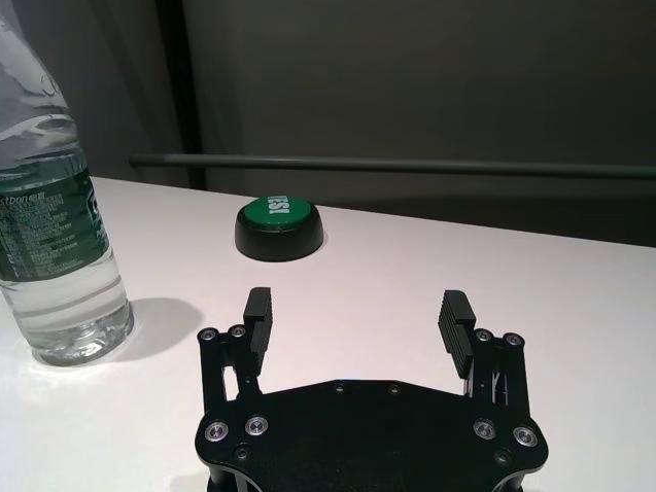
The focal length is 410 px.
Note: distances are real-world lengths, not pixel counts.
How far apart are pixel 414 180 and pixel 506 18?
1.072 ft

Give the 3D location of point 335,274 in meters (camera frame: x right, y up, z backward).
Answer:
(0.006, -0.024, -0.338)

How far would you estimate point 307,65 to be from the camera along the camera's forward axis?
0.768m

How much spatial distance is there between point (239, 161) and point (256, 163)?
33 mm

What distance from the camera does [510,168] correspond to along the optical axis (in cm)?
67.2

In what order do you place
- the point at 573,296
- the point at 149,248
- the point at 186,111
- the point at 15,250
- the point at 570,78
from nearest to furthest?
1. the point at 15,250
2. the point at 573,296
3. the point at 149,248
4. the point at 570,78
5. the point at 186,111

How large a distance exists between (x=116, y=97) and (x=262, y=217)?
0.482 metres

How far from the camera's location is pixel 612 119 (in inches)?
28.72

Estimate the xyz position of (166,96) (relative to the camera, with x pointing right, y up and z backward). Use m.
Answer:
(-0.329, 0.304, -0.824)

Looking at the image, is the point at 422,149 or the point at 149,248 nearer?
the point at 149,248

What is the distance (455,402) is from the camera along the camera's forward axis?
10.6 centimetres

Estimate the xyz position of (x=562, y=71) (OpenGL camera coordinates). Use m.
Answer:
(0.412, 0.307, -0.707)

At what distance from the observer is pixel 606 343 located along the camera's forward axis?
0.868ft

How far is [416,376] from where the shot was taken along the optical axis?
9.60 inches

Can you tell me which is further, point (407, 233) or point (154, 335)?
point (407, 233)

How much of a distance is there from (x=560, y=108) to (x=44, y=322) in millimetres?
829

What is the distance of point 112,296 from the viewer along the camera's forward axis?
0.255m

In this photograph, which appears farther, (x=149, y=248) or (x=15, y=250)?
(x=149, y=248)

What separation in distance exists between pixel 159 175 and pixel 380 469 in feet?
2.707

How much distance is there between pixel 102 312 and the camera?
25.0cm

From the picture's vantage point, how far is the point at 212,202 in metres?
0.465

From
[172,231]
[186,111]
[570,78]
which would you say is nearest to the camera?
[172,231]

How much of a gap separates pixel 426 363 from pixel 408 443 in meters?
0.164
